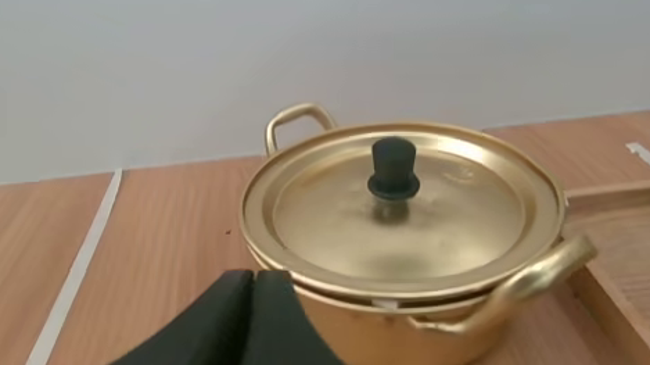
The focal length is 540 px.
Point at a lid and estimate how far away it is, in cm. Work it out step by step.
Location: (405, 211)
Opposite edges: (243, 212), (563, 212)
Apparent size = 563 − 243 = 320 px
Real size ≈ 16.4 cm
Depth = focal length × real size / apparent size = 540 × 16.4 / 320 = 27.7 cm
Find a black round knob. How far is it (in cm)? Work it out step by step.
Location: (392, 183)
Opposite edges: (393, 138), (393, 200)
Apparent size = 200 − 138 = 62 px
Real size ≈ 3.3 cm
Depth = focal length × real size / apparent size = 540 × 3.3 / 62 = 28.7 cm
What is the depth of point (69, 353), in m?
0.31
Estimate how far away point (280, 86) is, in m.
0.47
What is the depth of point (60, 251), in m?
0.40
